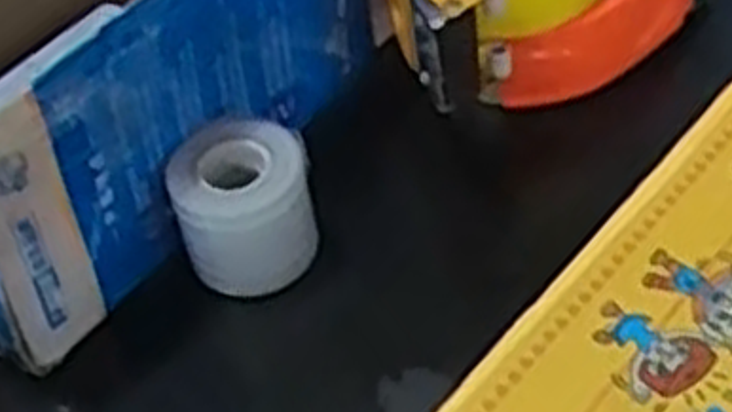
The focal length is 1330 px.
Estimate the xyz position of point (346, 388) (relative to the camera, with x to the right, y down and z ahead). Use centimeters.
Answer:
(-1.0, 8.7, 63.8)

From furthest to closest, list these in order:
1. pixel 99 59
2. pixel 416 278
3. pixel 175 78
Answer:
pixel 416 278
pixel 175 78
pixel 99 59

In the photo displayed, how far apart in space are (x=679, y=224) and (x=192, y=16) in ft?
0.87

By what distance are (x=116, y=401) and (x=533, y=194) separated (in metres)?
0.26

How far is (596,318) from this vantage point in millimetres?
639

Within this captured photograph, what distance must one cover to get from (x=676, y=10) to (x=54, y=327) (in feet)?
1.26

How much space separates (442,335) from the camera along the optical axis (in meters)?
0.67

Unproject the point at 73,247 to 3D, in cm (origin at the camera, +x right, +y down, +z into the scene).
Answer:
(-13.7, 2.0, 62.9)

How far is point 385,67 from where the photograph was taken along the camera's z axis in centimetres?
80.6

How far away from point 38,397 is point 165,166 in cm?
12.7

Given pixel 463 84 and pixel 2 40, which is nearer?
pixel 463 84

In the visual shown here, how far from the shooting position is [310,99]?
2.444ft

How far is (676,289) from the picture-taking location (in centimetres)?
64.6

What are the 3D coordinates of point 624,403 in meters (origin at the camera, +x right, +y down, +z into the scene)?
(0.118, 0.090, 0.603)

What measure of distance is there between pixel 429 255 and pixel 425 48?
126mm

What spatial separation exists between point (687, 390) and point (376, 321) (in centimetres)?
16.0

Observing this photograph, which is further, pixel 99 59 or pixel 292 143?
pixel 292 143

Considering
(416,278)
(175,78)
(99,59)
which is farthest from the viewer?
(416,278)

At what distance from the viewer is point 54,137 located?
1.891 feet

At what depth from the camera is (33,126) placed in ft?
1.84

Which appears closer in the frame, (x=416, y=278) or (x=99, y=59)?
(x=99, y=59)

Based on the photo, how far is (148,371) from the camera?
647 mm

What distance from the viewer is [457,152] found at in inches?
30.69
